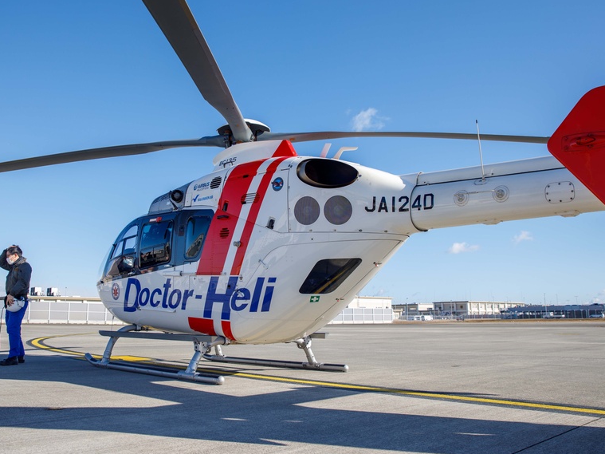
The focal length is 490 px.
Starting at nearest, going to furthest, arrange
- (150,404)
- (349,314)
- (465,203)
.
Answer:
(150,404) → (465,203) → (349,314)

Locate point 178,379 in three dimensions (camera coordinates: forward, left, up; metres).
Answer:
(7.48, 1.91, -2.33)

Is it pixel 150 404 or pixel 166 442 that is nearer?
pixel 166 442

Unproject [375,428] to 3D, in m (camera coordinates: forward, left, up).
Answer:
(4.36, -0.64, -1.76)

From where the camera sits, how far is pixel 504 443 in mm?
3911

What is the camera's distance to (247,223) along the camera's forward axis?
7.64 meters

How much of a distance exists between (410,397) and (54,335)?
1909cm

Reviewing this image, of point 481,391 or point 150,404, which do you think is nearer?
point 150,404

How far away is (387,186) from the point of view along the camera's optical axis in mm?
7065

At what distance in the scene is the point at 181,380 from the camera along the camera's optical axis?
7405mm

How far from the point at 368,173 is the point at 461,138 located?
1635mm

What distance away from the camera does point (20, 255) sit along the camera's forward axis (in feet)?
32.0

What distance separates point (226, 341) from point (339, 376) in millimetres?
1899

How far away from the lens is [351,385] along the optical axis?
6896 millimetres

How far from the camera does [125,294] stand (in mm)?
9128

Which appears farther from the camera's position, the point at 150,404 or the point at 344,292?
the point at 344,292

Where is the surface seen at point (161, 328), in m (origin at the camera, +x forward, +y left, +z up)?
(8.67, 2.51, -1.80)

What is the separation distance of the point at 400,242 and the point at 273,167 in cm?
225

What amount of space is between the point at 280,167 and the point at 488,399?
4.22 m

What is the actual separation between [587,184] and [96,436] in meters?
4.87

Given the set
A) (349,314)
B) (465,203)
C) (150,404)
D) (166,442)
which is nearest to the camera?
(166,442)

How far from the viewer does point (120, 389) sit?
254 inches

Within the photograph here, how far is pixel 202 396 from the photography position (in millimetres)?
6037
